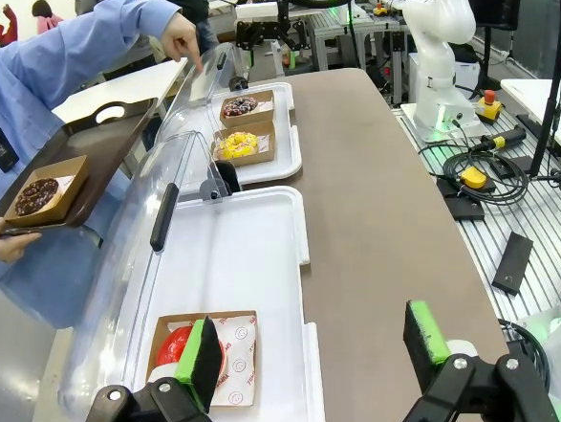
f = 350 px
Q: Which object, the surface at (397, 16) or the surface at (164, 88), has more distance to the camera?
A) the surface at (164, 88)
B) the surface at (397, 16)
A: B)
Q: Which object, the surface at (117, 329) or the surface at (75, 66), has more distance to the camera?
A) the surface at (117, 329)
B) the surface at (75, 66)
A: B)
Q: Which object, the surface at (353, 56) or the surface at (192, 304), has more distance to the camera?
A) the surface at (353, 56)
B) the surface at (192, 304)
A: A)
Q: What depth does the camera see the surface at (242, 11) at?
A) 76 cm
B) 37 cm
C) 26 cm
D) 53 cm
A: D)
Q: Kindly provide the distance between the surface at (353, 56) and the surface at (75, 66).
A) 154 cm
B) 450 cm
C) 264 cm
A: C)
